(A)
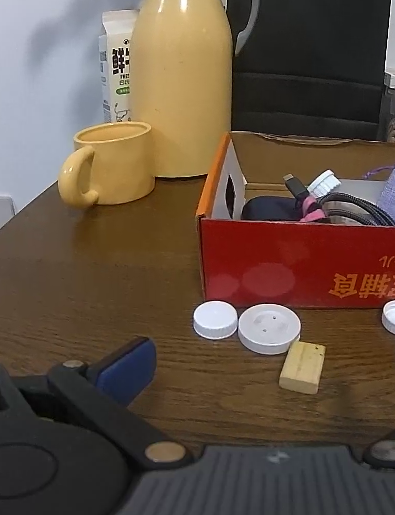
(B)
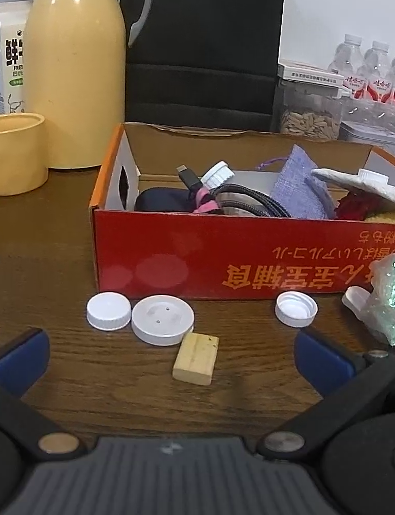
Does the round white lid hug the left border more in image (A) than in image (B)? no
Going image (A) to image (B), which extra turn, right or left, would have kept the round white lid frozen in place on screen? left
